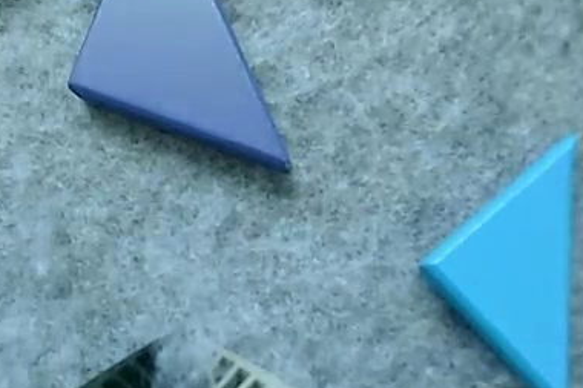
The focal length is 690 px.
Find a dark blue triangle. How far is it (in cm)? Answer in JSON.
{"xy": [174, 43], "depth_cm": 13.1}
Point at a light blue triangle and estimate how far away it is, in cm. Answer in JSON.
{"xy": [517, 272], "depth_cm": 11.7}
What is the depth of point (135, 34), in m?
0.133
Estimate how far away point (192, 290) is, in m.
0.135
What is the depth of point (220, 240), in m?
0.135
